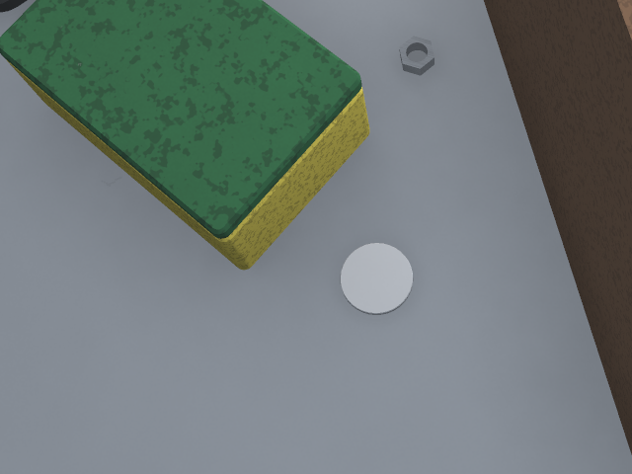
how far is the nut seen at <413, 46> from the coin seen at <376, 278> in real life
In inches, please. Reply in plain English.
About 2.9 inches.
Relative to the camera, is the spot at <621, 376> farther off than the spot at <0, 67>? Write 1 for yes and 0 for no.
0
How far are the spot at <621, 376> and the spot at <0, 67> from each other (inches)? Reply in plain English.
About 8.3 inches apart.
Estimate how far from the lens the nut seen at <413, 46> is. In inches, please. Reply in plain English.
12.5 inches from the camera.
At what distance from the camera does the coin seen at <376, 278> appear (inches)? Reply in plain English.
Approximately 11.7 inches.
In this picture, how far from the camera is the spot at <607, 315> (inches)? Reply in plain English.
10.3 inches from the camera.
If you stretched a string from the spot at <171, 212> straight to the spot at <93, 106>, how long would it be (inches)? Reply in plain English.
Close to 1.8 inches.
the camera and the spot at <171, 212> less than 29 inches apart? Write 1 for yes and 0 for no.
1
